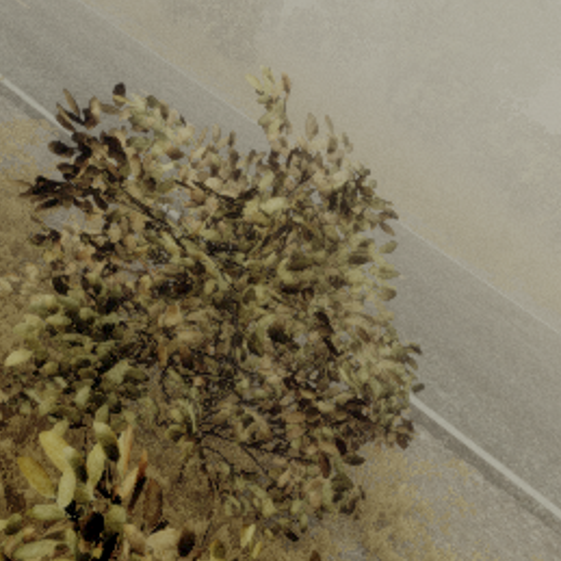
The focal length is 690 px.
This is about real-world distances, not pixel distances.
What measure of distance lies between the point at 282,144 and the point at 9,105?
895cm

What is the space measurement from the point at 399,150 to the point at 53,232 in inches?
785

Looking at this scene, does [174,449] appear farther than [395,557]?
Yes

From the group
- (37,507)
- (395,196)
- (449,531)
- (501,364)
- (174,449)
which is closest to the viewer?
(37,507)

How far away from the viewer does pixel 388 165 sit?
2109 centimetres

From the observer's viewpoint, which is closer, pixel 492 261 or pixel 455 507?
pixel 455 507

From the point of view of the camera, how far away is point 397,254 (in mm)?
14568

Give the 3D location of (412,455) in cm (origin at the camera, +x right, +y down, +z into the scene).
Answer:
(172, 228, 867)

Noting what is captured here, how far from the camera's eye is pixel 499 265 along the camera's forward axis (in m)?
17.7

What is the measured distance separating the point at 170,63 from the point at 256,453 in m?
15.5

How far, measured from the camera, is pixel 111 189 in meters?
4.78

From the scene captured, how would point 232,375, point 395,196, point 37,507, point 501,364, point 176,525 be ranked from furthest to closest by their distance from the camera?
point 395,196, point 501,364, point 176,525, point 232,375, point 37,507

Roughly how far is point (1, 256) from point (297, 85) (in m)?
19.9

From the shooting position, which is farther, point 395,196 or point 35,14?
point 395,196

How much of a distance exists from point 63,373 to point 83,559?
134 inches

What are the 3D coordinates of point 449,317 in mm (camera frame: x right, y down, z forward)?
(3187, 720, 12709)

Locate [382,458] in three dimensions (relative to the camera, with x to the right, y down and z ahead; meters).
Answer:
(1.26, 2.18, 8.21)

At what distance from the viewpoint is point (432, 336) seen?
38.1ft

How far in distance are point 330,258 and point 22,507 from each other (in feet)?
10.9

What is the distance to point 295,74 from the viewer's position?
2675cm

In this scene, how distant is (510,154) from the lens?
26677mm

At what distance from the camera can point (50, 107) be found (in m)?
13.2

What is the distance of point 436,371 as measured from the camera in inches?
417
